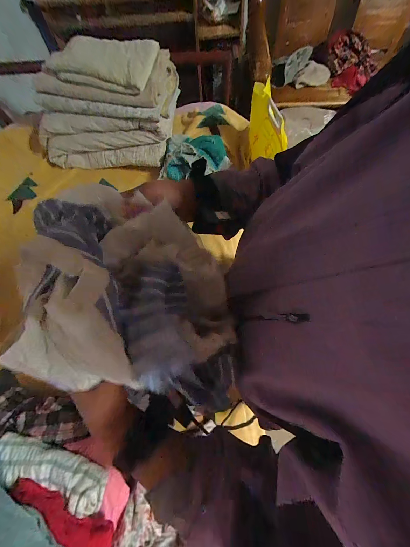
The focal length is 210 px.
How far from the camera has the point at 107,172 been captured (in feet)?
2.563

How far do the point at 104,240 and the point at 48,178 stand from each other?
0.822 meters

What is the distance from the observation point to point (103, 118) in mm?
669

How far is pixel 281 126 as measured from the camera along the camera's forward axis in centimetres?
57.2

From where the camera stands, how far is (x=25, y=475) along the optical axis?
1.227ft

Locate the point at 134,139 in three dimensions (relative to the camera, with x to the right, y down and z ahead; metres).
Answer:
(-0.231, -0.438, 0.697)

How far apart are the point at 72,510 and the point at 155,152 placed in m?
0.889

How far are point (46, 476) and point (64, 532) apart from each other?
0.295 feet

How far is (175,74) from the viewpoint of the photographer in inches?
27.28

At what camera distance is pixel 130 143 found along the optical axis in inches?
27.77

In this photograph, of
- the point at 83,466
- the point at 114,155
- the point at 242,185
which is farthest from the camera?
the point at 114,155

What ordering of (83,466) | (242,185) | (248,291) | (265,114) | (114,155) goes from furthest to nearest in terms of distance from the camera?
1. (114,155)
2. (265,114)
3. (83,466)
4. (242,185)
5. (248,291)

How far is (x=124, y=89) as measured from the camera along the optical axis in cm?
60.7

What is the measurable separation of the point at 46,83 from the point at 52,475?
1.028 m

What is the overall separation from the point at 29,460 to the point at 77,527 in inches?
5.52

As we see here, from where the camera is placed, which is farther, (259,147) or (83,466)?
(259,147)

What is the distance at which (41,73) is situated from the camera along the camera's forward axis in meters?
0.676

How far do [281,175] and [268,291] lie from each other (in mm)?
176

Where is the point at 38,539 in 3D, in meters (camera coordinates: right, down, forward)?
(-0.247, 0.396, 0.313)

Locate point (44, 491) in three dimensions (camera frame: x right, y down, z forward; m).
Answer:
(-0.284, 0.388, 0.374)

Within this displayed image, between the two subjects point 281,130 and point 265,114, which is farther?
point 265,114

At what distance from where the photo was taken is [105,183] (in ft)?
2.551
